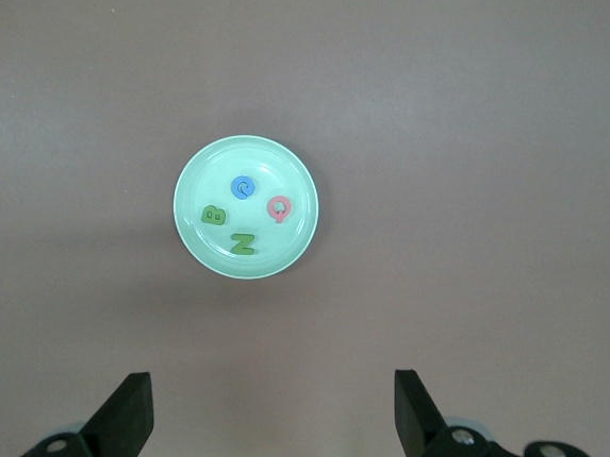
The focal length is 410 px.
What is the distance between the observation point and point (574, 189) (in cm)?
58.1

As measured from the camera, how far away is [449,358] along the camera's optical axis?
2.047 feet

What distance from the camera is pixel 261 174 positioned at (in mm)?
577

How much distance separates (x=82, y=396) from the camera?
0.637 metres

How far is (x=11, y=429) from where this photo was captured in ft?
2.127

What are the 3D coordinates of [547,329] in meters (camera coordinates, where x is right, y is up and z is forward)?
(0.364, -0.152, 0.616)

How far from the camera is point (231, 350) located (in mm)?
623

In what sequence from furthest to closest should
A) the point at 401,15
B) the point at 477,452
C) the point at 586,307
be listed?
the point at 586,307 > the point at 401,15 > the point at 477,452

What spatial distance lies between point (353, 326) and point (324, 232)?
15.1 centimetres

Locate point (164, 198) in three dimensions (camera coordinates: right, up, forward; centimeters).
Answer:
(-20.1, 4.3, 58.5)

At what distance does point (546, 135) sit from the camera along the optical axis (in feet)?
1.868

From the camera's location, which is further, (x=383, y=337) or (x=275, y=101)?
(x=383, y=337)

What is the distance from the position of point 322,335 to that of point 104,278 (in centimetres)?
33.4

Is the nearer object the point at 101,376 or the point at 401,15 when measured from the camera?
the point at 401,15

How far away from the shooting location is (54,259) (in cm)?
60.0

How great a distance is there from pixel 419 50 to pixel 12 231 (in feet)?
2.076

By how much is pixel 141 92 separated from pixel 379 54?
329mm

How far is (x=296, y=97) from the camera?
563 mm

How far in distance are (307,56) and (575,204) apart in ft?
1.413

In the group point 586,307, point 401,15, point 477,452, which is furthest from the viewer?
point 586,307

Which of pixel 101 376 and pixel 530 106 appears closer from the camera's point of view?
pixel 530 106

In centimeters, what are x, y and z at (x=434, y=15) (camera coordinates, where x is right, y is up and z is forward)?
(17.2, 28.3, 54.5)

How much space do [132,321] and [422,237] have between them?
0.447m
